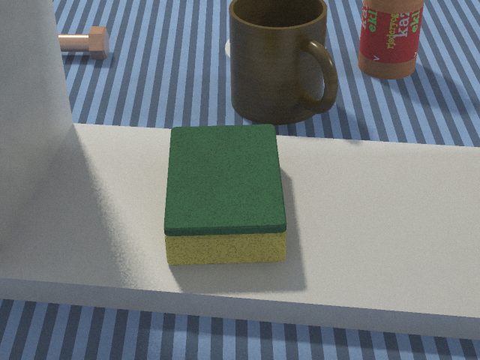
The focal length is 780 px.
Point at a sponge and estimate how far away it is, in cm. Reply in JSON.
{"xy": [224, 196], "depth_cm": 45.4}
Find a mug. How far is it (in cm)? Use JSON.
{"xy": [280, 61], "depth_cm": 56.5}
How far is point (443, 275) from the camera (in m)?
0.439
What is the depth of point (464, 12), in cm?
75.4
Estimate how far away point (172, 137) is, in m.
0.504
